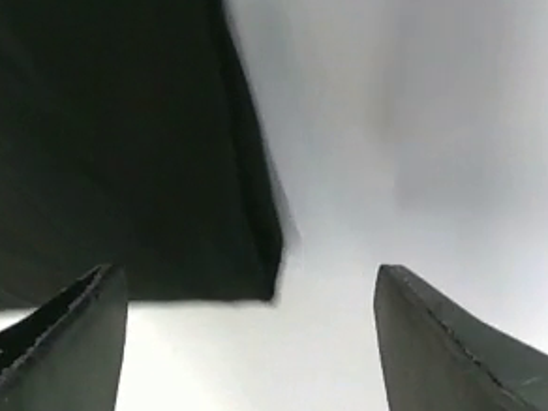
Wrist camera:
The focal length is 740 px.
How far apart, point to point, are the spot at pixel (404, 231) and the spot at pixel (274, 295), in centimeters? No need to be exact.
Around 5 centimeters, point to point.
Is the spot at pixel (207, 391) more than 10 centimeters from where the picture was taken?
yes
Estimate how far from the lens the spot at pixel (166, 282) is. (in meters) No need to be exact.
It's 0.23 meters away.
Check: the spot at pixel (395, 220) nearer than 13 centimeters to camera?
no
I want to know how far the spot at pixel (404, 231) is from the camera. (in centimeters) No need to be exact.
Around 19 centimeters.
